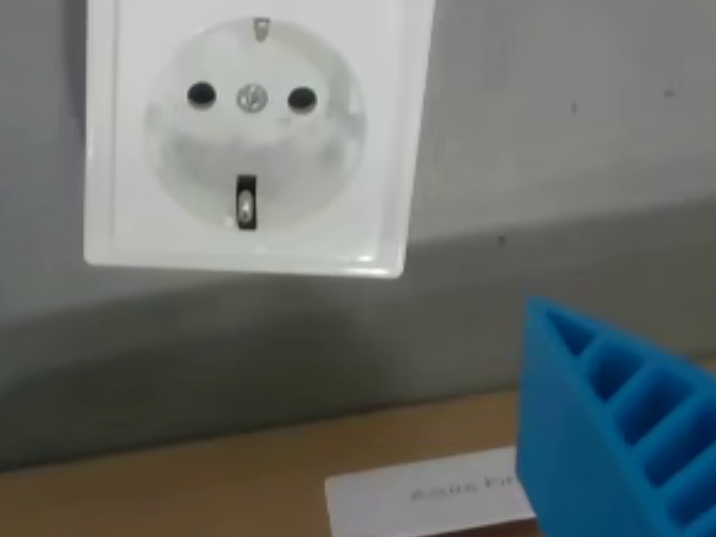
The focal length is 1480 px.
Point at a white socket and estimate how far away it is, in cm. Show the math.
Pixel: (257, 25)
Edge pixels: (89, 75), (420, 91)
Span in the image = sqrt((420 - 89)^2 + (91 - 75)^2) = 331 px
Actual span: about 5.9 cm
Distance = focal length * actual span / span in the image = 1480 * 5.9 / 331 = 26.4 cm
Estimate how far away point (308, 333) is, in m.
0.340
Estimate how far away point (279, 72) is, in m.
0.278
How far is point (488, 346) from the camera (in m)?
0.342
